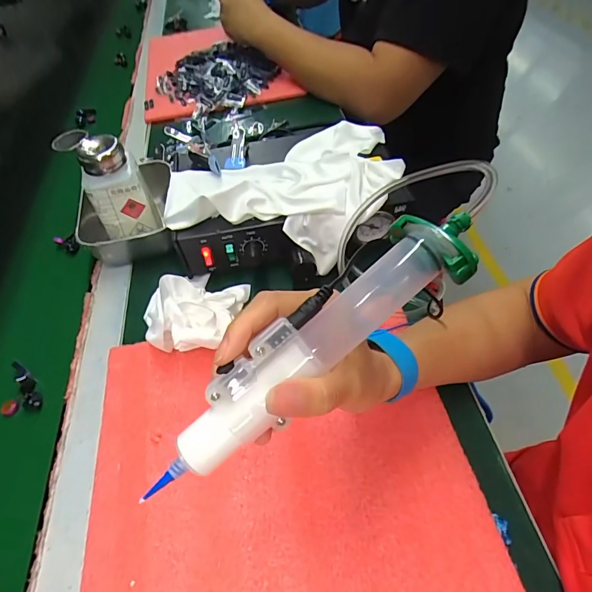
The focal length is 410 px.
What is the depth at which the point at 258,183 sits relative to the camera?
1.290ft

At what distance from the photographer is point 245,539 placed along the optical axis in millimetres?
271

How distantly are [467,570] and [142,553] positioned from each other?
206 millimetres

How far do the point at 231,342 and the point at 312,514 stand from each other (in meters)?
0.157

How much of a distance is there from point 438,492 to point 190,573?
17.1 centimetres

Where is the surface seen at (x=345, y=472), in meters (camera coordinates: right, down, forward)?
(0.035, 0.126, 0.293)

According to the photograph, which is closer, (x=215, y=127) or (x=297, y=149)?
(x=297, y=149)

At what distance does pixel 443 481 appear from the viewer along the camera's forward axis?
284mm

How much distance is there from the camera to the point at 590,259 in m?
0.284

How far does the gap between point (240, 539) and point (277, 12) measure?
67.3 cm

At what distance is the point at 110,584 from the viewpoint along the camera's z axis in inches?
10.22

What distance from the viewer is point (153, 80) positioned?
69.5cm

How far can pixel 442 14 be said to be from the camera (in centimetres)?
49.1

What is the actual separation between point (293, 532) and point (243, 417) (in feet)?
0.426

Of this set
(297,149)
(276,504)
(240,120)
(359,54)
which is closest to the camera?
(276,504)

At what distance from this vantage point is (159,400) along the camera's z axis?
0.336 m

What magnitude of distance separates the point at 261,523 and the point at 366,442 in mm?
92

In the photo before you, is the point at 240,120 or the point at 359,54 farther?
the point at 240,120

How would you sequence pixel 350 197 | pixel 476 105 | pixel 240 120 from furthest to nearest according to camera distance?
pixel 476 105, pixel 240 120, pixel 350 197

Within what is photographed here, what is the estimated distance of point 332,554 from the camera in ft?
0.864

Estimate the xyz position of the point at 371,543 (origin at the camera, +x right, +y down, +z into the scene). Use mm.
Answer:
(49, 160, 265)

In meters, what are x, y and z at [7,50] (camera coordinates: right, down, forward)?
(-0.573, -0.486, 0.813)
